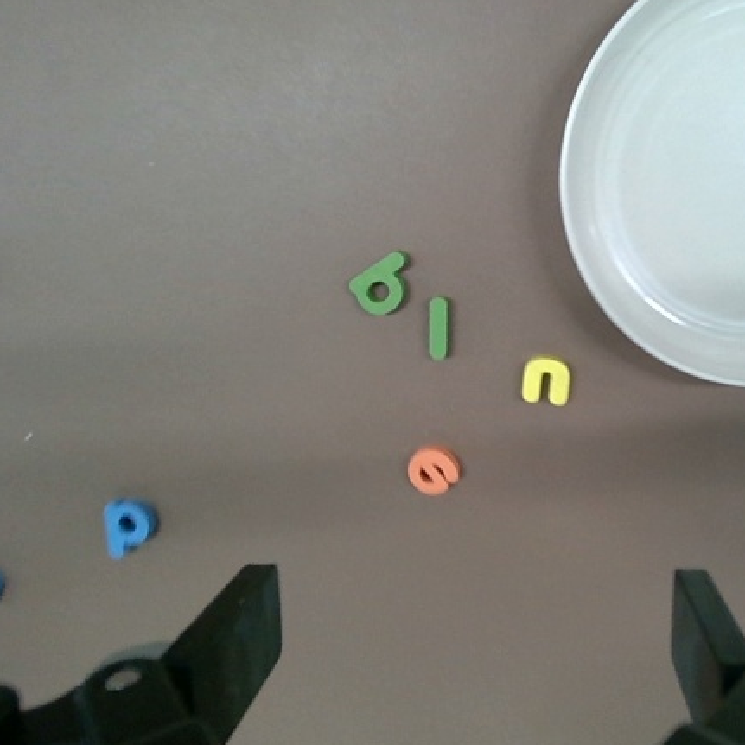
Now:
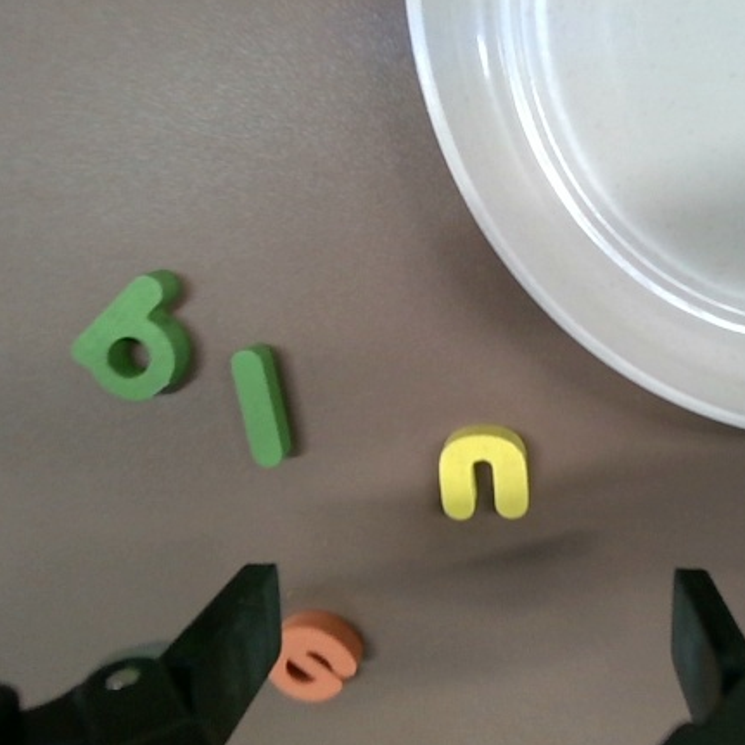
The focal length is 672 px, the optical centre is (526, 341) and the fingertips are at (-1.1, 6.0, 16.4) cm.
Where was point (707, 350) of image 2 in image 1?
[671, 334]
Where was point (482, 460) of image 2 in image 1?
[547, 372]
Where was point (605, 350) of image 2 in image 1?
[622, 325]
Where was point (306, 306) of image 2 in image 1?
[471, 280]
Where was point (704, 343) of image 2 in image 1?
[669, 330]
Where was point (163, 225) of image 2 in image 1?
[407, 227]
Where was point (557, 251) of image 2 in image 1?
[605, 274]
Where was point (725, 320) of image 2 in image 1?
[680, 321]
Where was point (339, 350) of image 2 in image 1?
[483, 305]
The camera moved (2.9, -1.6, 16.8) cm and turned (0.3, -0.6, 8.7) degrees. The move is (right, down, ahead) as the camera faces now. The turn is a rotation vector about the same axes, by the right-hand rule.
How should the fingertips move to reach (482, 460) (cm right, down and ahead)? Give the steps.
Match in image 1: (547, 372)
Lens distortion: small
Corrected for the turn = (547, 372) rotated by (-0.3, 0.6, -8.7) degrees = (559, 371)
Parallax in y = 371 − 460 = -89 px
Pixels from centre = 371 − 341 = 30 px
Depth = (focal length × move down − pixels from centre × move ahead) / parallax = (672 × (-1.6) − 30 × 16.8) / (-89) = (-1075.2 − 504) / (-89) = -1579.2 / (-89) = 17.7 cm
Right of the camera = (x − centre x) × depth / focal length = (482 − 526) × 17.7 / 672 = -1.2 cm
Down from the camera = (y − centre y) × depth / focal length = (460 − 341) × 17.7 / 672 = 3.1 cm
Offset = (right, down, depth) − fingertips = (-1.2, 3.1, 17.7) − (-1.1, 6.0, 16.4) = (-0.1, -2.9, 1.3) cm
Between the fingers? no
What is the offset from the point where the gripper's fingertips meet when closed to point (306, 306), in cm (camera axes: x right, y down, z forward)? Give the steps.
Match in image 1: (471, 280)
Lens distortion: small
Corrected for the turn = (471, 280) rotated by (-0.3, 0.6, -8.7) degrees = (470, 292)
Parallax in x = 470 − 306 = 164 px
Pixels from centre = 470 − 526 = -56 px
Depth = (focal length × move right − pixels from centre × move ahead) / parallax = (672 × 2.9 − (-56) × 16.8) / 164 = (1948.8 − (-940.8)) / 164 = 2889.6 / 164 = 17.6 cm
Right of the camera = (x − centre x) × depth / focal length = (306 − 526) × 17.6 / 672 = -5.8 cm
Down from the camera = (y − centre y) × depth / focal length = (306 − 341) × 17.6 / 672 = -0.9 cm
Offset = (right, down, depth) − fingertips = (-5.8, -0.9, 17.6) − (-1.1, 6.0, 16.4) = (-4.7, -6.9, 1.2) cm
Between the fingers? no
